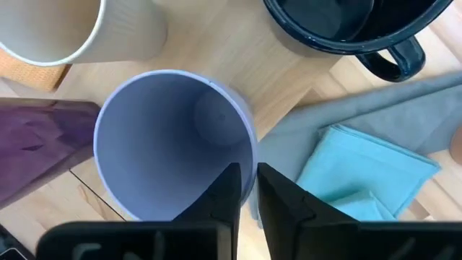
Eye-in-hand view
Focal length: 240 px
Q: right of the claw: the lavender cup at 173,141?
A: nope
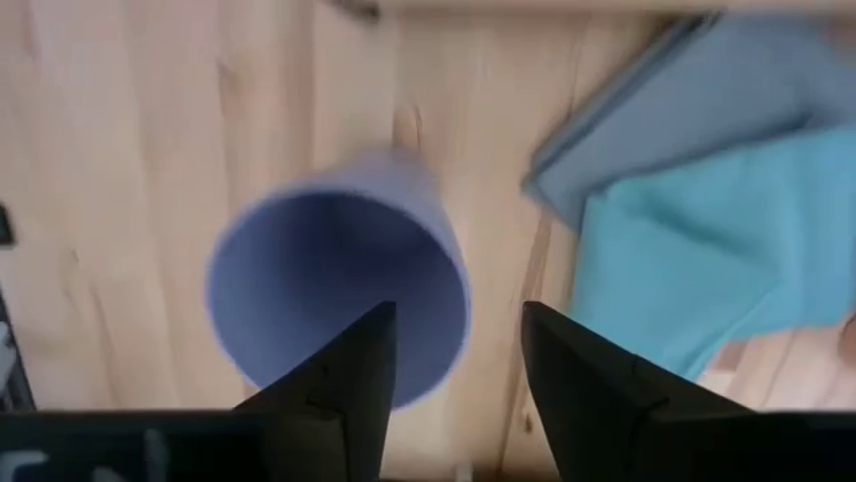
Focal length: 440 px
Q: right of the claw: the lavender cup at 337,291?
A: nope
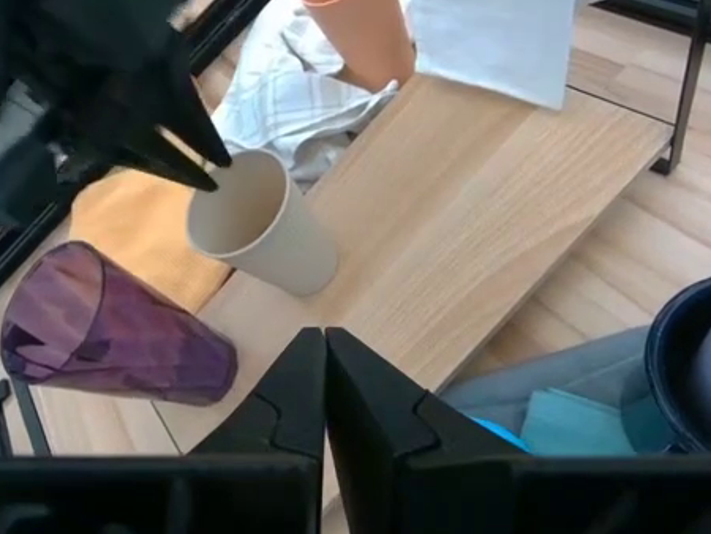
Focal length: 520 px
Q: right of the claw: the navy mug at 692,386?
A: yep
